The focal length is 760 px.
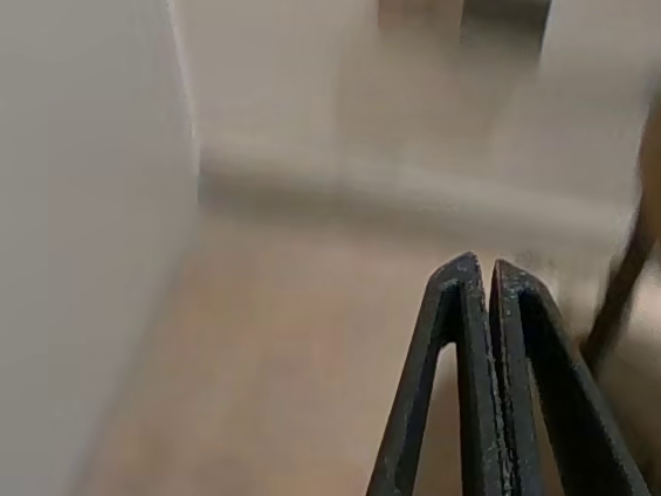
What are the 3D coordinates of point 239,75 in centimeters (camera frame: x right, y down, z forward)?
(-10.5, -20.3, 94.9)

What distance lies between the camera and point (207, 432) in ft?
3.026

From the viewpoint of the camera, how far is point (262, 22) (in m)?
0.890

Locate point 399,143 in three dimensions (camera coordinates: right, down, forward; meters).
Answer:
(0.089, -0.132, 0.983)

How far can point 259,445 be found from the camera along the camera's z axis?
910 mm

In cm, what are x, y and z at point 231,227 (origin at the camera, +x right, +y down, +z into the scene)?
(-14.1, -2.8, 114.9)

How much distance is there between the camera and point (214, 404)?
3.099 feet

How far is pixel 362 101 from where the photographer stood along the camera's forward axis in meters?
0.948

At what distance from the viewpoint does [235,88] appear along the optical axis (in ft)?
3.153

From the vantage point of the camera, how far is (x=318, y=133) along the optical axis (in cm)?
99.0

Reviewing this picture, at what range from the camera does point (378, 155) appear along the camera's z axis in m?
0.998

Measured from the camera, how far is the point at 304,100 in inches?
37.81
